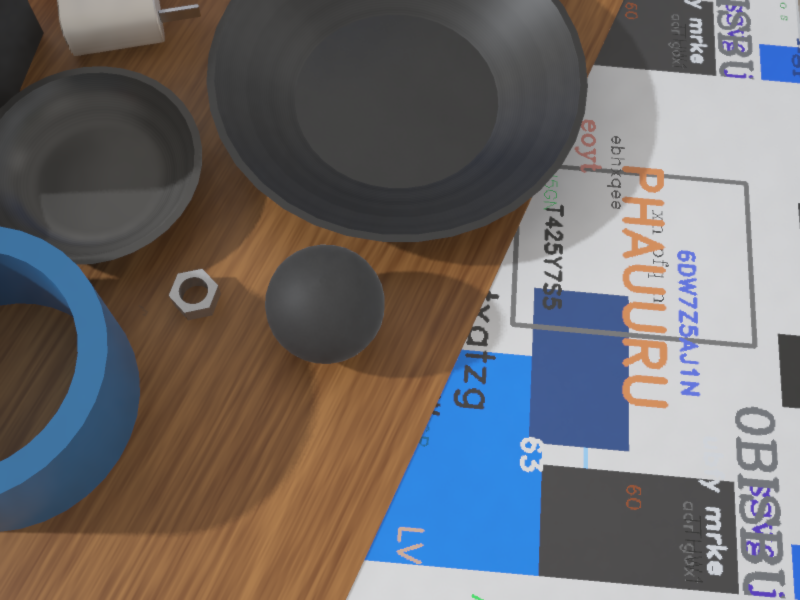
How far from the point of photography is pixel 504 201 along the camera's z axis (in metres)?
0.366

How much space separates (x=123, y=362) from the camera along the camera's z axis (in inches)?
13.17

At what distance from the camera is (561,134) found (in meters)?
0.378

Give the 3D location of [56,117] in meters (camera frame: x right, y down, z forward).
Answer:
(-0.138, -0.073, 0.390)

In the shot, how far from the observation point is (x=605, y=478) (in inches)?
13.81

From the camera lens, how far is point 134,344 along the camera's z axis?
0.364 meters

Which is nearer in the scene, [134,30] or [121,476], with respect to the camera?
[121,476]

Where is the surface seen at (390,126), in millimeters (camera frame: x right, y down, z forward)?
(-4, -71, 397)

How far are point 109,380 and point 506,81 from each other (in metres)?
0.202

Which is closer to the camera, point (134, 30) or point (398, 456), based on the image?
point (398, 456)

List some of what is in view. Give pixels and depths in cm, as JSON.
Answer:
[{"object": "plate", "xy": [397, 108], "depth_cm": 40.1}, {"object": "nut", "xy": [189, 282], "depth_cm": 36.9}]

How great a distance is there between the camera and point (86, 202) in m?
0.380

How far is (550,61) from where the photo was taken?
0.396 meters

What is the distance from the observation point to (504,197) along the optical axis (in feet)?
1.208

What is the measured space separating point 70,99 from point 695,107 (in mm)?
258

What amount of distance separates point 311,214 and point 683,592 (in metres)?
0.188

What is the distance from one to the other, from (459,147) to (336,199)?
5.8 centimetres
